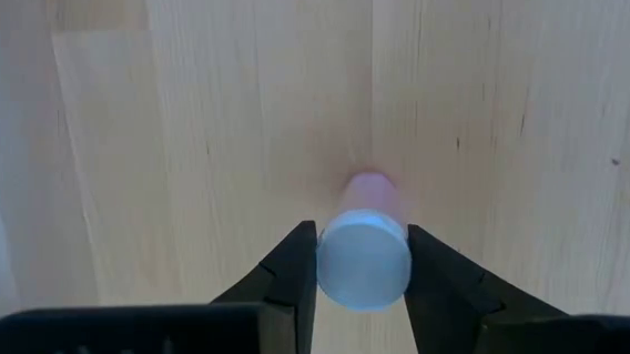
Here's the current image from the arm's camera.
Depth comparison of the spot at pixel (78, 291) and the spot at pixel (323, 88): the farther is the spot at pixel (78, 291).
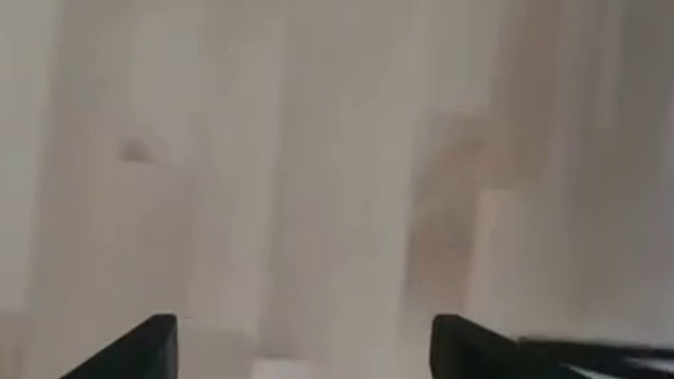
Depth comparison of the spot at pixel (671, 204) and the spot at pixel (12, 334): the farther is the spot at pixel (671, 204).
